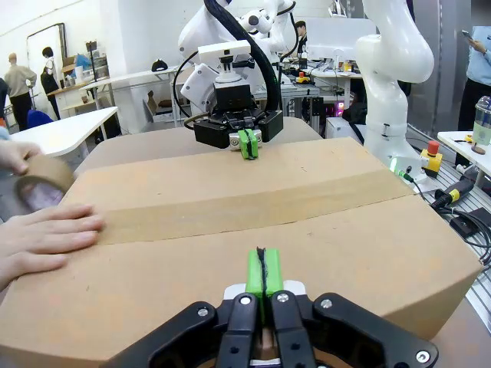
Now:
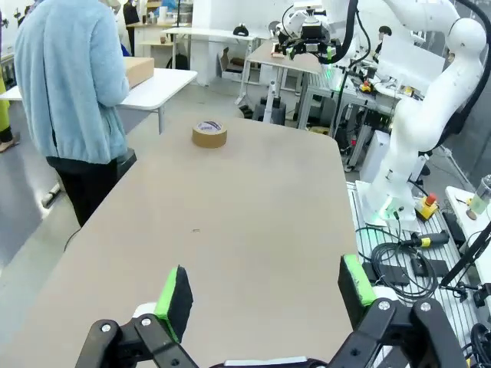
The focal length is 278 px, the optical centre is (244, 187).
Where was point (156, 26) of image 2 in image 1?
[75, 87]
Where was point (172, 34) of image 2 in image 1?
[92, 90]
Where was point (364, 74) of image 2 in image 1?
[296, 68]
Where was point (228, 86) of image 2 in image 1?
[161, 127]
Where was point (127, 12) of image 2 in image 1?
[45, 82]
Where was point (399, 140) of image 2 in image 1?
[380, 84]
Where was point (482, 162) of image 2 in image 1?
[439, 116]
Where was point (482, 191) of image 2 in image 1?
[481, 117]
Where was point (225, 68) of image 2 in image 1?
[155, 112]
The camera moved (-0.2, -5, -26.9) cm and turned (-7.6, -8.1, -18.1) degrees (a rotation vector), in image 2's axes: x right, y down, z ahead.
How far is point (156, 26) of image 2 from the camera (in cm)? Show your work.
Match in image 1: (75, 87)
Lens distortion: too large to triangulate
Estimated depth ≈ 372.0 cm
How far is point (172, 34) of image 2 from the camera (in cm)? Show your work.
Match in image 1: (92, 90)
Lens distortion: too large to triangulate
Estimated depth ≈ 359.4 cm
